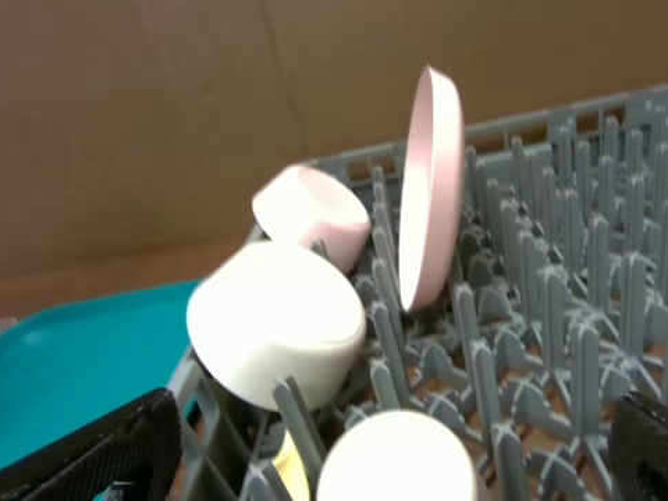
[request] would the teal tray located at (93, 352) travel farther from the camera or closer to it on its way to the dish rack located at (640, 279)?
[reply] closer
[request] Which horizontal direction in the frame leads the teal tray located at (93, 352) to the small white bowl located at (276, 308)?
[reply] right
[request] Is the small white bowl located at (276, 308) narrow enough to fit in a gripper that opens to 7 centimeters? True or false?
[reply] False.
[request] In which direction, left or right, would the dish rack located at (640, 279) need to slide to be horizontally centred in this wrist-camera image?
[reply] left
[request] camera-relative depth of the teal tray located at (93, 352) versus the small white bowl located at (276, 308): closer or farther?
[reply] farther
